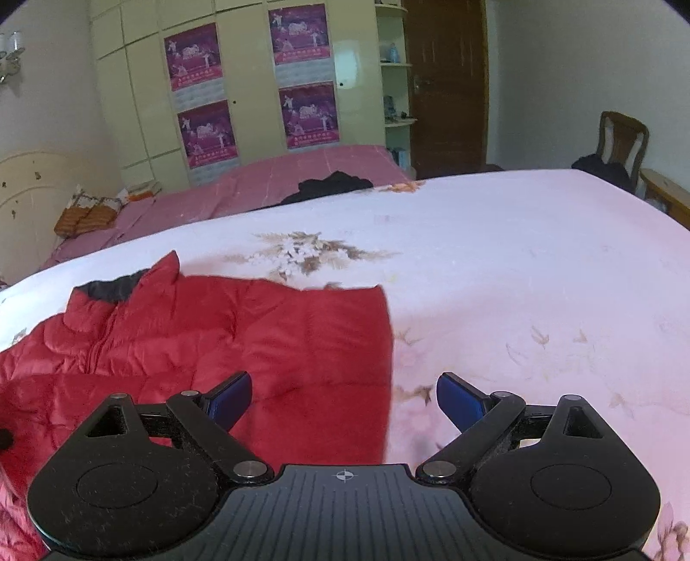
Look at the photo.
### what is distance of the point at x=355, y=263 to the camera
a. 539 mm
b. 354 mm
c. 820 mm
b

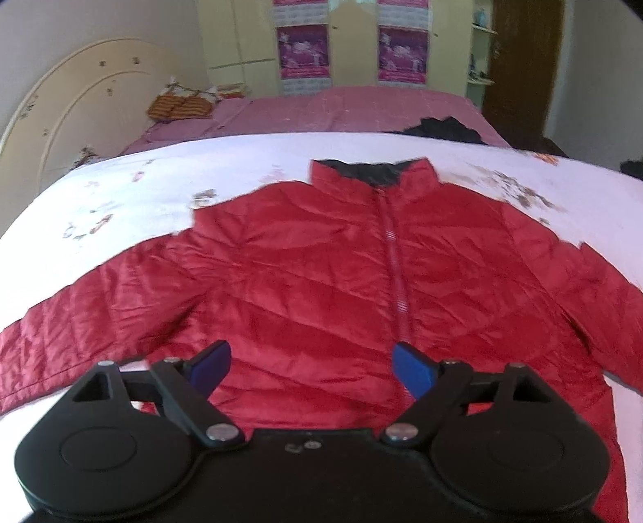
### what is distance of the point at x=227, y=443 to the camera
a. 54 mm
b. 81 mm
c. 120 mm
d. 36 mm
a

